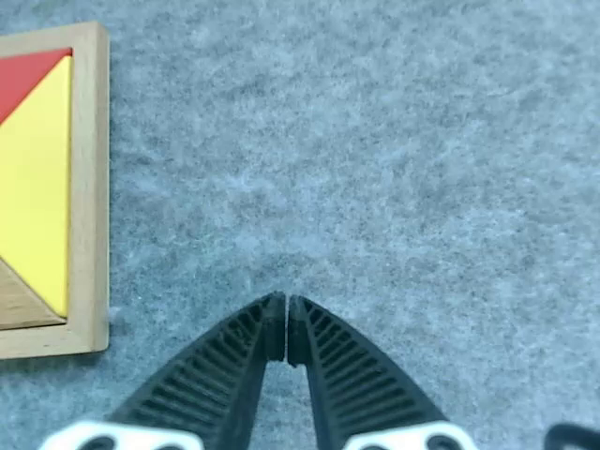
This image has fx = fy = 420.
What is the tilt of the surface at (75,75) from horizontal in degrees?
4
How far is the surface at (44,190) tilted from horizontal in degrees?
1
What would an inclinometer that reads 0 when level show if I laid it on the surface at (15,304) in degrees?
2
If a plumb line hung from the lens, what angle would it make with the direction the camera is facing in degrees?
12
